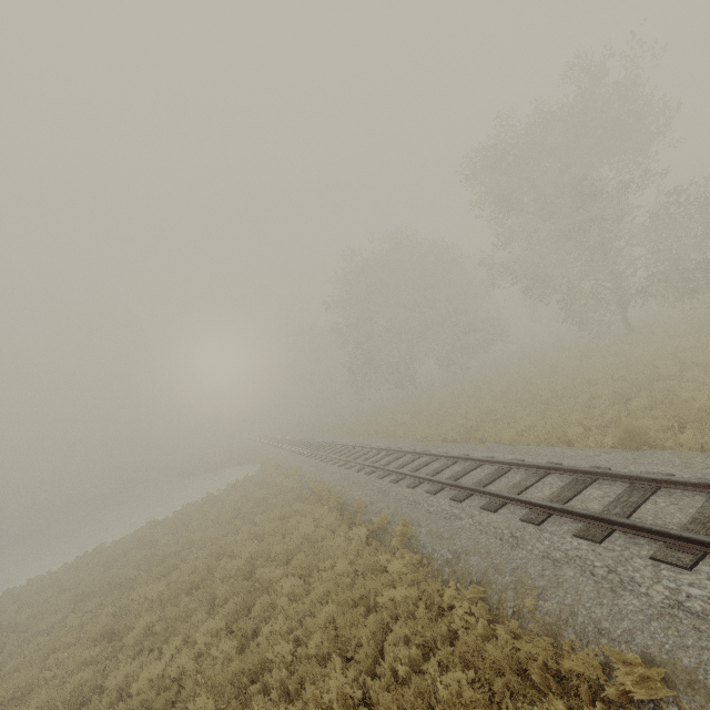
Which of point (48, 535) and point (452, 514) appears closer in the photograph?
point (452, 514)

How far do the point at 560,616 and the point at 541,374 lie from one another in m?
18.7

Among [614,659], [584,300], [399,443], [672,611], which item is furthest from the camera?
[584,300]

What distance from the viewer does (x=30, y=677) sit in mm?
9141

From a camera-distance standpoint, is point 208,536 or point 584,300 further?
point 584,300

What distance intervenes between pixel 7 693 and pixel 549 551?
13.7 meters

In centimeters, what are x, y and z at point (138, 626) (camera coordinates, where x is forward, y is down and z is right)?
(962, 735, -588)

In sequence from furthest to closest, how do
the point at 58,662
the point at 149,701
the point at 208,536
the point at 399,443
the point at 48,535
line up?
1. the point at 48,535
2. the point at 399,443
3. the point at 208,536
4. the point at 58,662
5. the point at 149,701

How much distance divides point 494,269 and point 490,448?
17970 mm

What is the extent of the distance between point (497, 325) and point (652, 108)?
66.5 ft

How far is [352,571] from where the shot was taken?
8.81 metres

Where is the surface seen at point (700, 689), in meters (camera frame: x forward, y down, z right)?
(3.66, 3.45, 3.56)

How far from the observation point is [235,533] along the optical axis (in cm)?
1534

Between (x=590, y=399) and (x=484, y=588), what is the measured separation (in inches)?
468

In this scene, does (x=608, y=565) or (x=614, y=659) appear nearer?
(x=614, y=659)

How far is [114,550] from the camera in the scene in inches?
821

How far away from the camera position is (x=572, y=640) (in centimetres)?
482

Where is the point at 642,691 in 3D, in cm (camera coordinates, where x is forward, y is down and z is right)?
(375, 356, 304)

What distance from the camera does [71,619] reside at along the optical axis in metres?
12.1

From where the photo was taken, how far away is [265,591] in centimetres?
929

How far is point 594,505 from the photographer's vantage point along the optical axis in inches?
275
